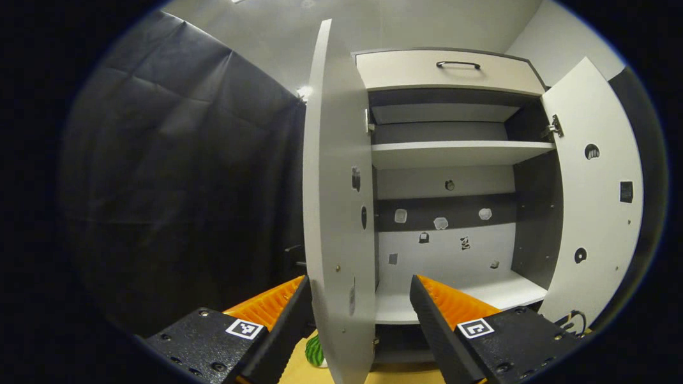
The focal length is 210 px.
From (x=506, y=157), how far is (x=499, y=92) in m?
0.211

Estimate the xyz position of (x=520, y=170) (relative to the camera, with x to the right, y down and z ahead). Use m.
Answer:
(0.566, -0.074, 0.466)

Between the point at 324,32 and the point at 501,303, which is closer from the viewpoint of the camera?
the point at 324,32

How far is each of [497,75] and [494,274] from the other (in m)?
0.719

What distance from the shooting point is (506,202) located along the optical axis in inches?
20.43

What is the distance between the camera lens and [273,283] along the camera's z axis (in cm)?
78.8

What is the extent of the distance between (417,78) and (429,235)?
51.2cm

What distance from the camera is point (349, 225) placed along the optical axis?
242mm

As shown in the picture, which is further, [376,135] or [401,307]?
[376,135]

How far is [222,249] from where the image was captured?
591 mm

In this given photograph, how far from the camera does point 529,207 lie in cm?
41.6

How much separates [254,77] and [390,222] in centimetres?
87.6

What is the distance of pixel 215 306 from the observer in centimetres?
49.9

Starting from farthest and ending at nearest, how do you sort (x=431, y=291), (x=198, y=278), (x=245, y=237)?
(x=245, y=237), (x=198, y=278), (x=431, y=291)

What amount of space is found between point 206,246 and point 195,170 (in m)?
0.273

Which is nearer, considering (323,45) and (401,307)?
(323,45)

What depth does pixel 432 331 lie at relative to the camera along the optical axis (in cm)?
7.8

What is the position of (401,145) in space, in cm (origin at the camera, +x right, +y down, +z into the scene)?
(12.6, -11.4, 41.1)

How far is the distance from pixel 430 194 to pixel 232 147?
704 millimetres

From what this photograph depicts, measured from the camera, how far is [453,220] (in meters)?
0.571

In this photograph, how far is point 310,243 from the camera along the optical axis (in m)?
0.159

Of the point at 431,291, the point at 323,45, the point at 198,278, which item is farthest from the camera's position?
the point at 198,278

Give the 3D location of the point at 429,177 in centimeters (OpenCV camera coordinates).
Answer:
(27.3, -4.8, 59.4)
